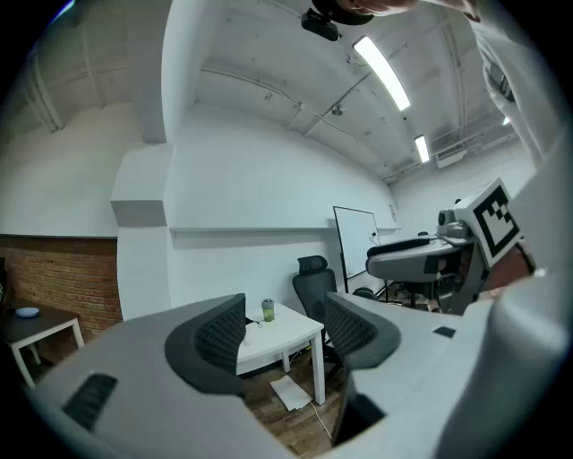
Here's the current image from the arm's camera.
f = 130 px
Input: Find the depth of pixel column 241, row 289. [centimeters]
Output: 112.6 centimeters
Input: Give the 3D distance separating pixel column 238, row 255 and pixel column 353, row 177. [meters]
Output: 2.502 meters
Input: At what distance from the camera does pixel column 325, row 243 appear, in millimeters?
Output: 1784 millimeters
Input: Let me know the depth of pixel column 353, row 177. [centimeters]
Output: 244.1 centimeters
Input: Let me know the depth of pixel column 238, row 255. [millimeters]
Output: 1191 millimeters
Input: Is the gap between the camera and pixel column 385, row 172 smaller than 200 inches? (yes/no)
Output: yes
